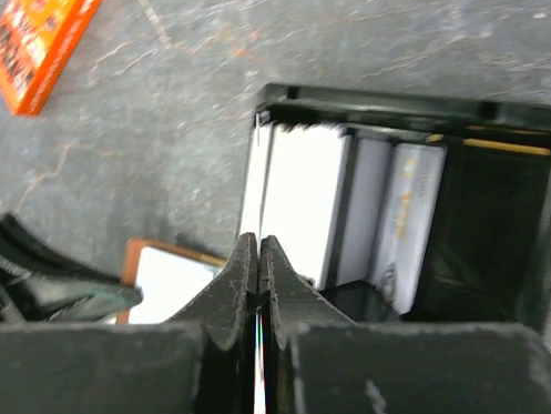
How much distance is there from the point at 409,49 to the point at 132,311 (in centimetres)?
31.4

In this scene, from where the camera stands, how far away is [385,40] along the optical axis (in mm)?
268

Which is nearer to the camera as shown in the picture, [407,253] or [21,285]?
[407,253]

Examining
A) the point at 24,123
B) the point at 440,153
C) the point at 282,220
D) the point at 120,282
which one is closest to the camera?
the point at 440,153

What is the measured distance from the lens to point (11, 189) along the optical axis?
1.692ft

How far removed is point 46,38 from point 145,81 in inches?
5.18

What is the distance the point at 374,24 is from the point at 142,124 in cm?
22.0

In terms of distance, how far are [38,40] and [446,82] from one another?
394 mm

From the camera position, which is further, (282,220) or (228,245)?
(228,245)

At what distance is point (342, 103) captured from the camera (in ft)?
0.663

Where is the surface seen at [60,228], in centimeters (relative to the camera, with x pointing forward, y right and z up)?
(46.4, -23.3, -2.3)

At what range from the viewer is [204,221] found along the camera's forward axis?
0.354 metres

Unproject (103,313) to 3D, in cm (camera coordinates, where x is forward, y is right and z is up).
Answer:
(34.4, -13.7, -8.5)

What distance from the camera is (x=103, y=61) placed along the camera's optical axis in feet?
1.348

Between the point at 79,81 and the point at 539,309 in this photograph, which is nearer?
the point at 539,309

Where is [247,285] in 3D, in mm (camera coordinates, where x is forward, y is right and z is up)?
(98, -6, -18)

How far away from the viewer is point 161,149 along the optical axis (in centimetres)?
37.6

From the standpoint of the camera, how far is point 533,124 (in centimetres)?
16.4

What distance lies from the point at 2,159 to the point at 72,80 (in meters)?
0.170

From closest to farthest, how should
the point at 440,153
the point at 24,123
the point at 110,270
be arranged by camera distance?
1. the point at 440,153
2. the point at 110,270
3. the point at 24,123

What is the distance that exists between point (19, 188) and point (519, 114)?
0.523 meters

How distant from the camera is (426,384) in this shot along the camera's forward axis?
0.032m

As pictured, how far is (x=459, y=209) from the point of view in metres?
0.221
